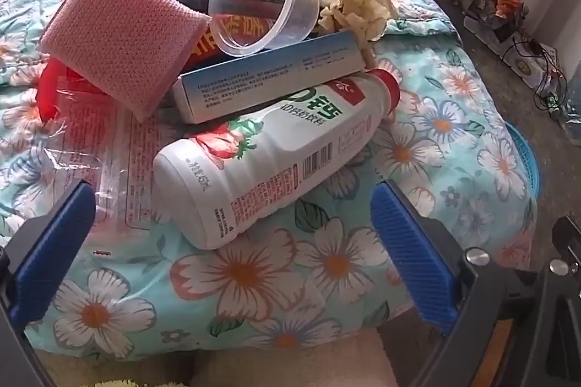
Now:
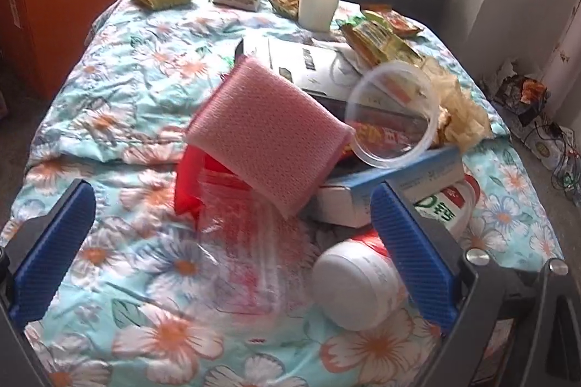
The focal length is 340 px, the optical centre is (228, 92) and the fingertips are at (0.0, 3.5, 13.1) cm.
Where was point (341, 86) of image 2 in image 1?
out of view
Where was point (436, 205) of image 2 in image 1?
[313, 99]
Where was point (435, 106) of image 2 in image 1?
out of view
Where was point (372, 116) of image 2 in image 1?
[251, 7]
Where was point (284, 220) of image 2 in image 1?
[139, 122]
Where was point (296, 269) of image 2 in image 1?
[142, 174]
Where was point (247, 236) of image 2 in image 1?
[97, 141]
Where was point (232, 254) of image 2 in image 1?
[75, 158]
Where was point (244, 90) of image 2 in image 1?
out of view
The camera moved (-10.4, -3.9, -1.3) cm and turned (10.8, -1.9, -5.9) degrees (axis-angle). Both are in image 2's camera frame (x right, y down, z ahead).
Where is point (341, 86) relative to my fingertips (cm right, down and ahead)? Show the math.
In image 1: out of view, so can't triangulate
Estimated depth ≈ 30.9 cm
Right of the camera ≈ 10.7 cm
Down from the camera ≈ -0.6 cm
From the fingertips = (right, down, depth) - fingertips = (10.7, -0.6, 30.9) - (0.0, 3.5, 13.1) = (10.7, -4.1, 17.8) cm
If I closed now, would that point be between the fingertips? no
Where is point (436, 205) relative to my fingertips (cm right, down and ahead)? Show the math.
In image 1: (313, 99)
Lens distortion: too large to triangulate
Estimated depth ≈ 21.8 cm
Right of the camera ≈ 16.2 cm
Down from the camera ≈ 8.8 cm
From the fingertips = (right, down, depth) - fingertips = (16.2, 8.8, 21.8) - (0.0, 3.5, 13.1) = (16.2, 5.3, 8.7) cm
If I closed now, would that point be between the fingertips? no
